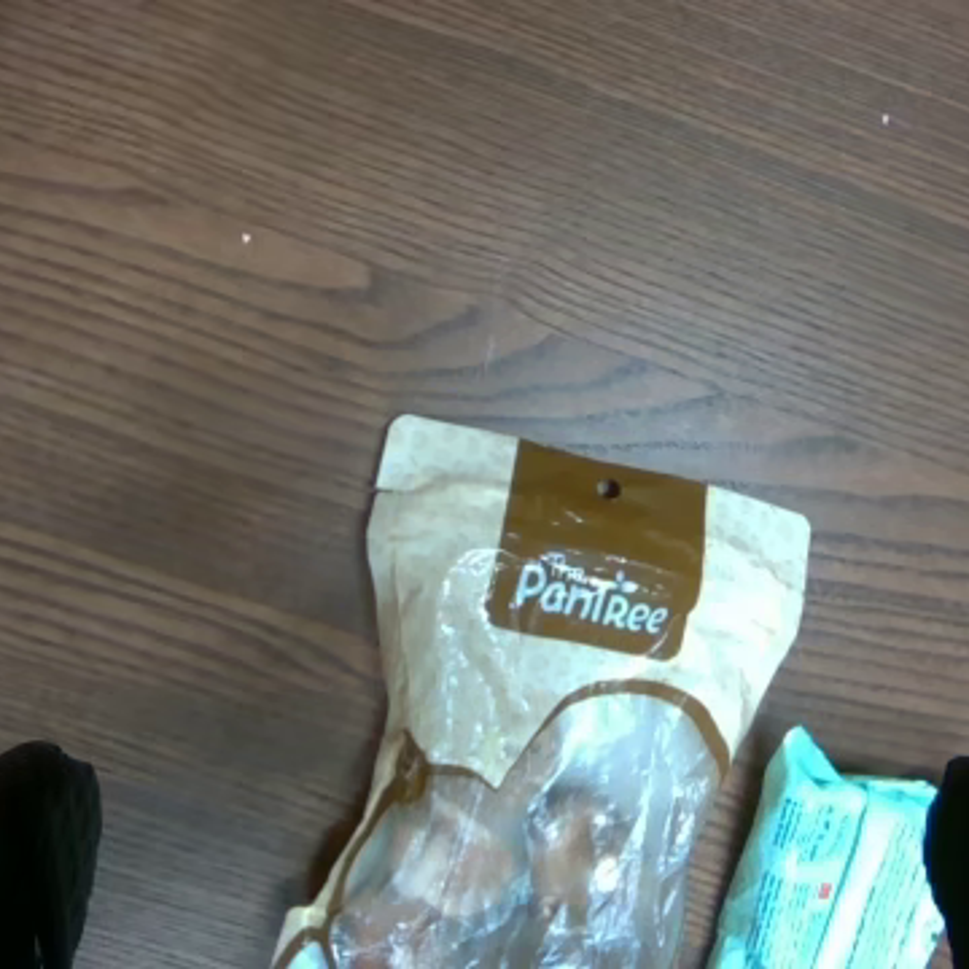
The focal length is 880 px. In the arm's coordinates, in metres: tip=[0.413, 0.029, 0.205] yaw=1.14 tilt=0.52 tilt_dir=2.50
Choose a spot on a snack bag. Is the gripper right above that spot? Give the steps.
Snack bag: at (593, 582)
Spot straight below the gripper: (429, 621)
Gap right in the picture ≈ 0.053 m
Gap up in the picture ≈ 0.012 m
Picture right, in the arm's axes = (cos(yaw), sin(yaw)) = (cos(1.14), sin(1.14)) = (0.418, 0.909)
Picture up, in the arm's axes = (-sin(yaw), cos(yaw)) = (-0.909, 0.418)
Move = gap right × picture right + gap up × picture up = 0.053 × (0.418, 0.909) + 0.012 × (-0.909, 0.418) = (0.011, 0.053) m
New position = tip + move = (0.413, 0.029) + (0.011, 0.053) = (0.424, 0.082) m
Length of the move = √(0.011² + 0.053²) = 0.054 m
Lined up (within 0.02 m)? 0.054 ≥ 0.02, so no
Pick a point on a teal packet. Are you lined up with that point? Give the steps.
Teal packet: at (833, 905)
Spot straight below the gripper: (429, 621)
Gap right in the picture ≈ 0.136 m
Gap up in the picture ≈ -0.095 m
Picture right, in the arm's axes = (cos(yaw), sin(yaw)) = (cos(1.14), sin(1.14)) = (0.418, 0.909)
Picture up, in the arm's axes = (-sin(yaw), cos(yaw)) = (-0.909, 0.418)
Move = gap right × picture right + gap up × picture up = 0.136 × (0.418, 0.909) + (-0.095) × (-0.909, 0.418) = (0.143, 0.084) m
New position = tip + move = (0.413, 0.029) + (0.143, 0.084) = (0.556, 0.113) m
Length of the move = √(0.143² + 0.084²) = 0.166 m
Lined up (within 0.02 m)? 0.166 ≥ 0.02, so no
